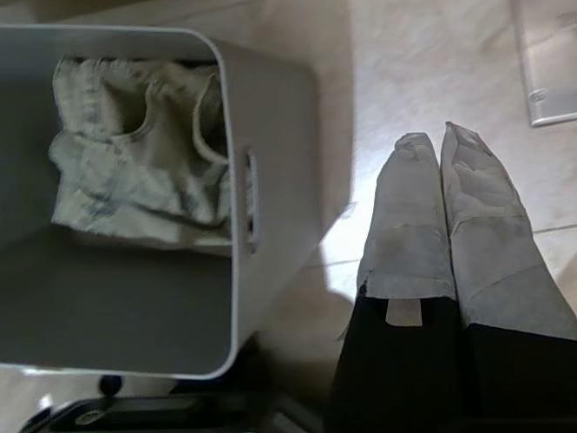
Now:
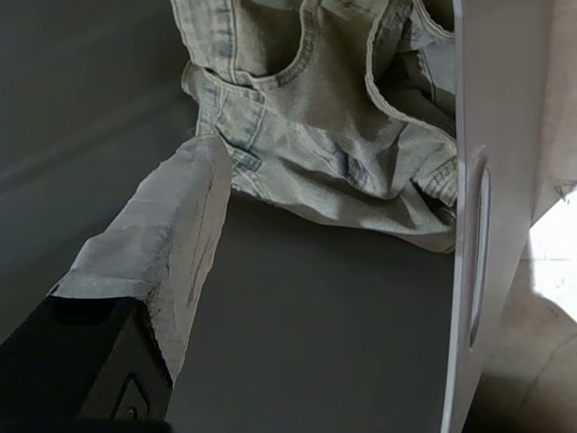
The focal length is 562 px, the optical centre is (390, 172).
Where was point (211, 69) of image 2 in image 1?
[80, 133]
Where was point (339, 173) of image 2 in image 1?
[178, 209]
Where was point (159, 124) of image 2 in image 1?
[28, 186]
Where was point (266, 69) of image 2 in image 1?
[123, 130]
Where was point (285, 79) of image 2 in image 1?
[137, 137]
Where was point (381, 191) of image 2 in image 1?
[209, 218]
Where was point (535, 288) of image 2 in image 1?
[330, 286]
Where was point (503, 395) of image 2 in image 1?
[319, 380]
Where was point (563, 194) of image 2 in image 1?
[340, 213]
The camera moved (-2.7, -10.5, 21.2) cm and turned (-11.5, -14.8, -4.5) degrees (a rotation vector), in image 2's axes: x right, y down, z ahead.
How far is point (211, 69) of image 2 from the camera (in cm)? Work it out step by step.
Same point in image 1: (80, 133)
Lens distortion: small
Without the rotation = (80, 133) rotated by (11.5, 14.8, 4.5) degrees = (250, 8)
Shift in y = 8 - 69 = -61 px
Pixels from centre = 8 - 172 = -164 px
Depth = (focal length · move down - pixels from centre · move ahead) / shift = (562 · (-10.5) - (-164) · 21.2) / (-61) = (-5901 - (-3476.8)) / (-61) = -2424.2 / (-61) = 39.7 cm
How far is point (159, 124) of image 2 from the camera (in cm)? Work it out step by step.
Same point in image 1: (28, 186)
Lens distortion: small
Without the rotation = (28, 186) rotated by (11.5, 14.8, 4.5) degrees = (207, 56)
Shift in y = 56 - 124 = -68 px
Pixels from centre = 56 - 172 = -116 px
Depth = (focal length · move down - pixels from centre · move ahead) / shift = (562 · (-10.5) - (-116) · 21.2) / (-68) = (-5901 - (-2459.2)) / (-68) = -3441.8 / (-68) = 50.6 cm
